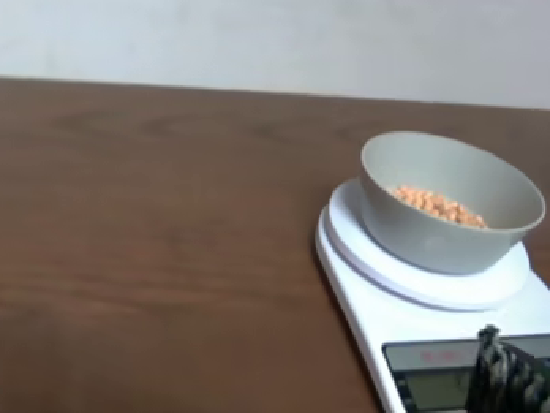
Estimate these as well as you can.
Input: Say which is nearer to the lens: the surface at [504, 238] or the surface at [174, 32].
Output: The surface at [504, 238].
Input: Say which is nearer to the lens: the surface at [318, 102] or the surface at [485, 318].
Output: The surface at [485, 318].
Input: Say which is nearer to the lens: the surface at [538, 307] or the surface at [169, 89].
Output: The surface at [538, 307].
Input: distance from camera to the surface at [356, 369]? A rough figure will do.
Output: 31 cm.
